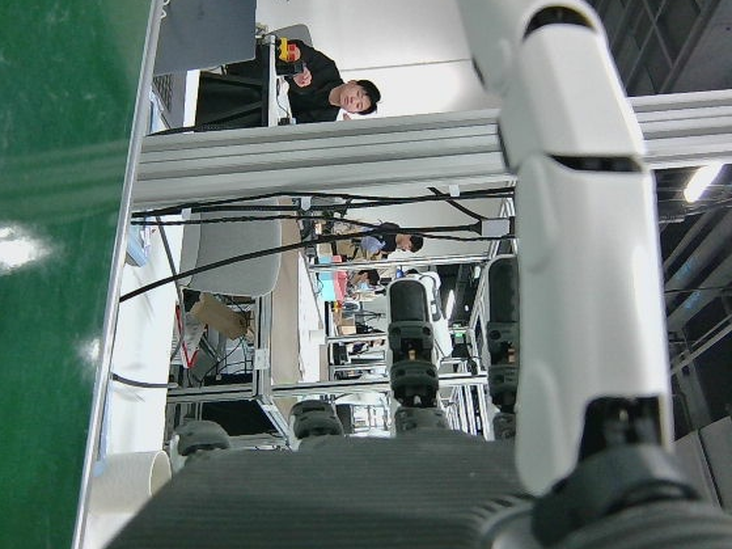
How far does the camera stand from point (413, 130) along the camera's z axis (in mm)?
491

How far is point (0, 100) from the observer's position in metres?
0.230

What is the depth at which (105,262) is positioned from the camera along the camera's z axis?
0.313m

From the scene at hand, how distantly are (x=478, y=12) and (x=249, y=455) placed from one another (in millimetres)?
120

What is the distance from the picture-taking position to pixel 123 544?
106 mm

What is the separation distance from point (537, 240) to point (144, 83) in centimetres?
37.1

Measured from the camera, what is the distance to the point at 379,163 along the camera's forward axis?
486 millimetres

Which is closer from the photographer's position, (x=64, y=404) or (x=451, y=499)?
(x=451, y=499)

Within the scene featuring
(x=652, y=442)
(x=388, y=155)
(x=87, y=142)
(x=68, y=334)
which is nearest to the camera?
(x=652, y=442)

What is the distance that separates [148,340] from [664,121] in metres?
0.918

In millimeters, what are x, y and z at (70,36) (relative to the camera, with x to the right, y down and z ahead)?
(-144, -116, 292)

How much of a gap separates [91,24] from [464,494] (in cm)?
31.1

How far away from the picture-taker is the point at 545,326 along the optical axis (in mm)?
89

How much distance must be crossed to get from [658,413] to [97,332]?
27.5 centimetres

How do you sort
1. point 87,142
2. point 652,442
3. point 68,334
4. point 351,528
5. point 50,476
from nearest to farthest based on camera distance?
point 652,442 < point 351,528 < point 50,476 < point 68,334 < point 87,142

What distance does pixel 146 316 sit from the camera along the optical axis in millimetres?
1098

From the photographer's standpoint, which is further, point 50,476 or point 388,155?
point 388,155

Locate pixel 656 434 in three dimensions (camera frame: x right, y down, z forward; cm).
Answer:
(3.9, 2.2, 8.3)

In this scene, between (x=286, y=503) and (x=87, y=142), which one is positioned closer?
(x=286, y=503)

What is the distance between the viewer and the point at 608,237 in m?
0.088

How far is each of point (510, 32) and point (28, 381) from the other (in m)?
0.213

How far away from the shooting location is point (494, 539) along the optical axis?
0.085 meters

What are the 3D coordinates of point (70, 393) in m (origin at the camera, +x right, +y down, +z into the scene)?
(-0.130, 0.052, 0.265)
